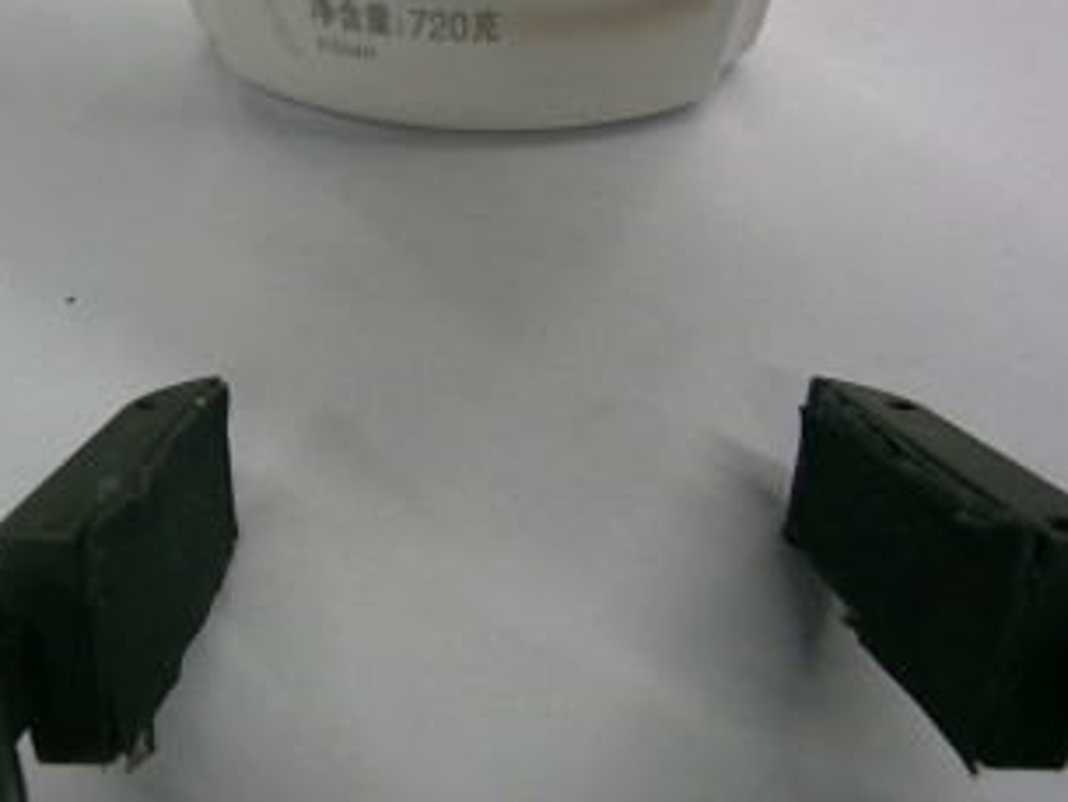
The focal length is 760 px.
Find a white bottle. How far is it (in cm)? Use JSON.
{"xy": [439, 43], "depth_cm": 11.6}
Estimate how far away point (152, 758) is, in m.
0.09
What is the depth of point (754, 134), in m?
0.14
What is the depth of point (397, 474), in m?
0.11
